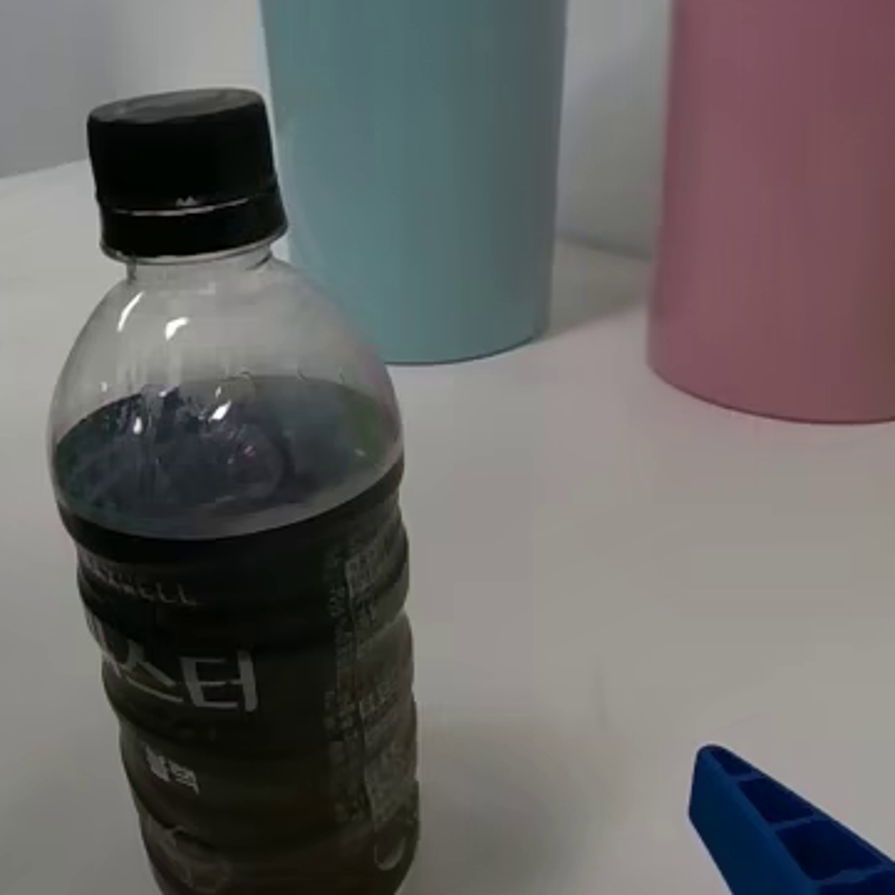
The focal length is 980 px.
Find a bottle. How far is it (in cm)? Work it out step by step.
Pixel: (234, 554)
Opposite edges: (66, 529), (401, 513)
Apparent size = sqrt((401 - 66)**2 + (529 - 513)**2) = 335 px
Actual size ~ 6.2 cm
Distance from the camera = focal length * actual size / apparent size = 980 * 6.2 / 335 = 18.1 cm
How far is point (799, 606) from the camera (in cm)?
32.1
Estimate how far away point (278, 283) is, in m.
0.172
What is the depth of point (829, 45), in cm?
35.8
